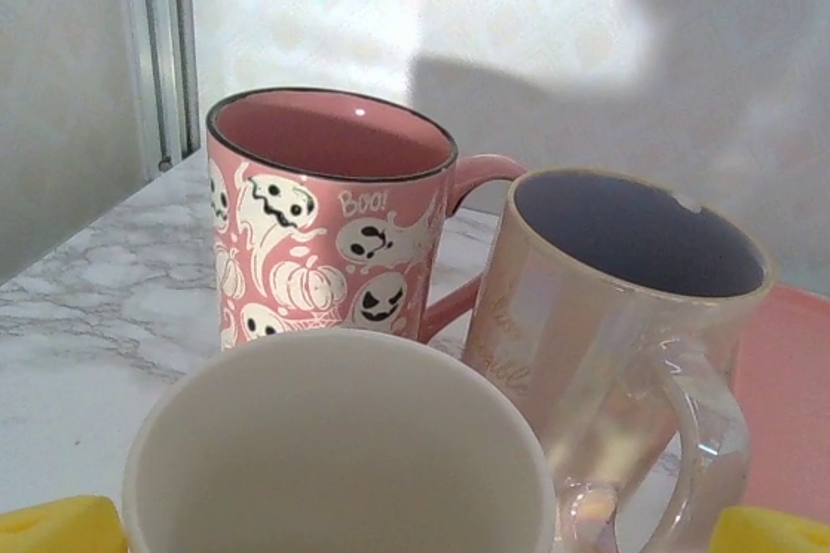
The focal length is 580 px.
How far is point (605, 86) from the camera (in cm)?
41.3
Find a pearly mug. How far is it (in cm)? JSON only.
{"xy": [628, 330], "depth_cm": 16.0}
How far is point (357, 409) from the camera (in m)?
0.13
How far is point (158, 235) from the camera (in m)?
0.35
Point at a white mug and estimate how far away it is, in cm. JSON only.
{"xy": [340, 518], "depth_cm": 15.3}
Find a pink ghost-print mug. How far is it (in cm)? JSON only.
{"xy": [327, 220], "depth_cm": 18.1}
